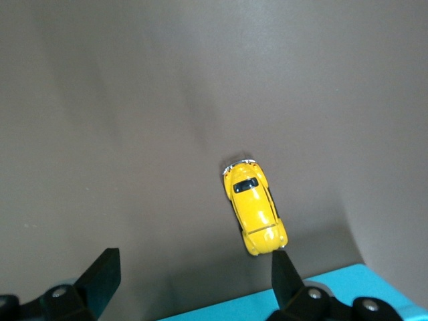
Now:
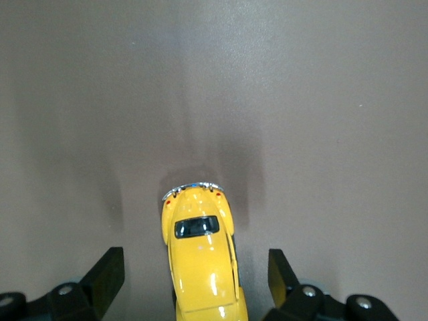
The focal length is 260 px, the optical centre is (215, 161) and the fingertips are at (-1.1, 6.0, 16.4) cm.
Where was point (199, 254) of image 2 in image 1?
[249, 201]
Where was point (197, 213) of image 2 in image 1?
[244, 178]
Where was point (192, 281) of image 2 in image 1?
[249, 216]
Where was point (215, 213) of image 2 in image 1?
[254, 176]
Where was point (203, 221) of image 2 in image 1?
[248, 181]
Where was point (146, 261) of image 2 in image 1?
[219, 212]
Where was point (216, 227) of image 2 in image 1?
[256, 183]
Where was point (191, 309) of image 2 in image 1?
[251, 231]
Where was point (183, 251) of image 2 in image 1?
[240, 200]
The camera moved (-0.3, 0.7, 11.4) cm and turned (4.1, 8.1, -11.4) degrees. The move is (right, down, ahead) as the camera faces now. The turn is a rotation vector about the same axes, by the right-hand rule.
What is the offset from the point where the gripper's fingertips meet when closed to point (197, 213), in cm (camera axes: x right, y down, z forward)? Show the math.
Match in image 1: (244, 178)
Lens distortion: small
Corrected for the turn = (244, 178) rotated by (-4.1, -8.1, 11.4) degrees = (202, 198)
Parallax in y = 198 - 213 = -15 px
Pixels from centre = 198 - 161 = 37 px
Depth = (focal length × move down - pixels from centre × move ahead) / parallax = (260 × 0.7 - 37 × 11.4) / (-15) = (182 - 421.8) / (-15) = -239.8 / (-15) = 16.0 cm
Right of the camera = (x - centre x) × depth / focal length = (197 - 215) × 16.0 / 260 = -1.1 cm
Down from the camera = (y - centre y) × depth / focal length = (213 - 161) × 16.0 / 260 = 3.2 cm
From the fingertips = (right, down, depth) - fingertips = (-1.1, 3.2, 16.0) - (-1.1, 6.0, 16.4) = (0.0, -2.8, -0.4) cm
Between the fingers? no
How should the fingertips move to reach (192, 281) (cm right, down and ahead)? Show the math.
Match in image 1: (249, 216)
Lens distortion: small
Corrected for the turn = (249, 216) rotated by (-4.1, -8.1, 11.4) degrees = (199, 237)
Parallax in y = 237 - 281 = -44 px
Pixels from centre = 237 - 161 = 76 px
Depth = (focal length × move down - pixels from centre × move ahead) / parallax = (260 × 0.7 - 76 × 11.4) / (-44) = (182 - 866.4) / (-44) = -684.4 / (-44) = 15.6 cm
Right of the camera = (x - centre x) × depth / focal length = (192 - 215) × 15.6 / 260 = -1.4 cm
Down from the camera = (y - centre y) × depth / focal length = (281 - 161) × 15.6 / 260 = 7.2 cm
From the fingertips = (right, down, depth) - fingertips = (-1.4, 7.2, 15.6) - (-1.1, 6.0, 16.4) = (-0.3, 1.2, -0.8) cm
Between the fingers? maybe
